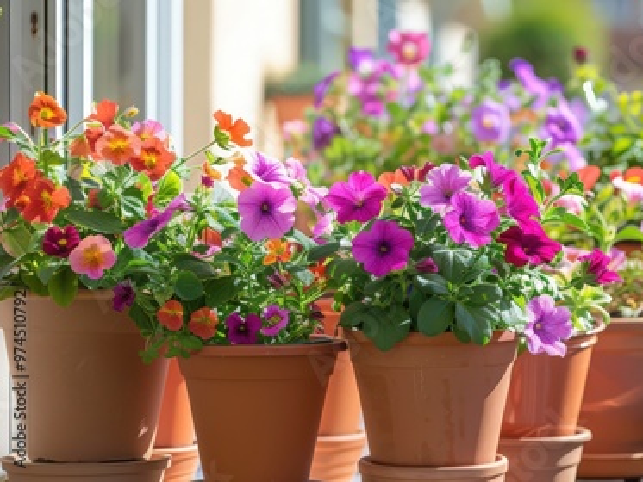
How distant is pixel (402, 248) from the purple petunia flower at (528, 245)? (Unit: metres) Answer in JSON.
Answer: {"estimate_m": 0.136}
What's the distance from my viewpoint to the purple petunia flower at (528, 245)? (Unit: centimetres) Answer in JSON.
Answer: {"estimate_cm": 238.8}
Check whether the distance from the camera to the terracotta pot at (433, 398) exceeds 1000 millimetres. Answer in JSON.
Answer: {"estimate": true}
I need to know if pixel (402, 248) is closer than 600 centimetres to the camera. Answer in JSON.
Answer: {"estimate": true}
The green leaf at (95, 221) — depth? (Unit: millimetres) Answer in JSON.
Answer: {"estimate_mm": 2395}
